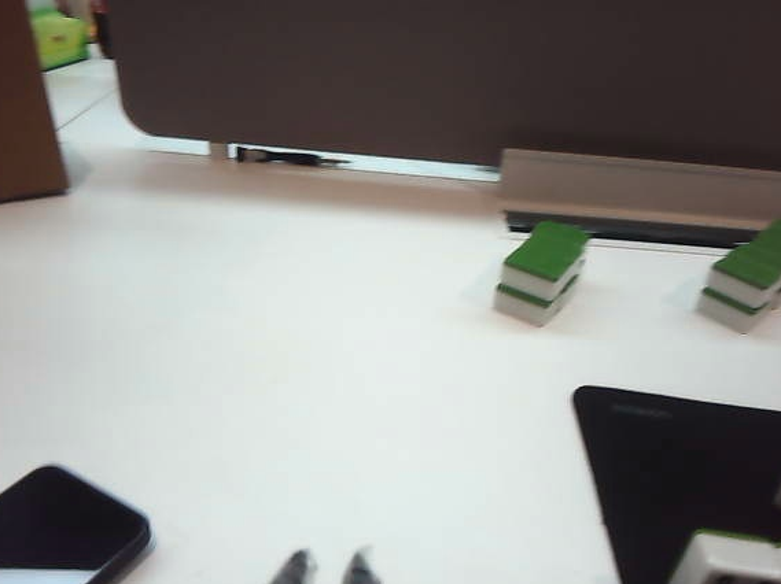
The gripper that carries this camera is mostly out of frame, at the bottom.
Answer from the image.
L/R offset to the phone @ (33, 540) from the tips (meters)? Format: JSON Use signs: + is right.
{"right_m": -0.148}
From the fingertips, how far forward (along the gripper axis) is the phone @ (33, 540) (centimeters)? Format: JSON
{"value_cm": 13.0}
